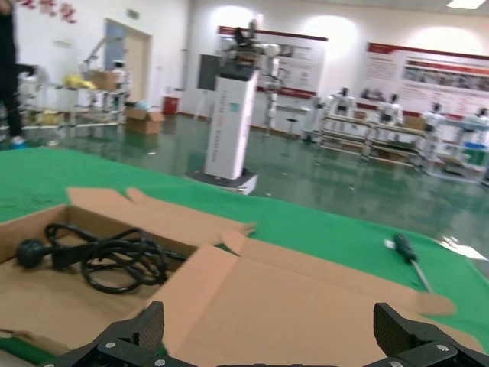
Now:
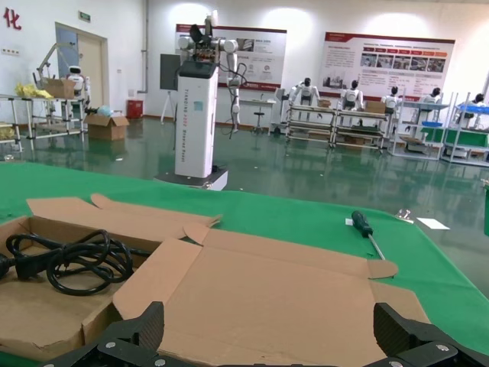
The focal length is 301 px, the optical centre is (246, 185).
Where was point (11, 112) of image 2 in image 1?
[57, 99]
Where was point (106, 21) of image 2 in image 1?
[152, 19]
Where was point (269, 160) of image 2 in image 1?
[298, 167]
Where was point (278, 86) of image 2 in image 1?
[314, 93]
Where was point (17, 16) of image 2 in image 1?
[72, 11]
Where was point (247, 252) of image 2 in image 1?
[285, 268]
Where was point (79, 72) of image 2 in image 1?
[122, 66]
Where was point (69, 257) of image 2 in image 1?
[104, 252]
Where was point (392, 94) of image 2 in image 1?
[433, 111]
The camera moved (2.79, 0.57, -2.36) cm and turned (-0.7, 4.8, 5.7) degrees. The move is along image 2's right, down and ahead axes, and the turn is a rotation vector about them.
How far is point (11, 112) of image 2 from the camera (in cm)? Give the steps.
Match in image 1: (57, 99)
Lens distortion: small
Without the rotation = (57, 99) rotated by (0.7, -4.8, -5.7) degrees = (11, 111)
Disparity in y = 111 - 112 = -1 px, too small to triangulate
Estimated depth ≈ 431.3 cm
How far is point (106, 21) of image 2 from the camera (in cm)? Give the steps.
Match in image 1: (152, 19)
Lens distortion: small
Without the rotation = (152, 19) rotated by (0.7, -4.8, -5.7) degrees = (106, 20)
Disparity in y = 20 - 21 = -1 px, too small to triangulate
Estimated depth ≈ 606.1 cm
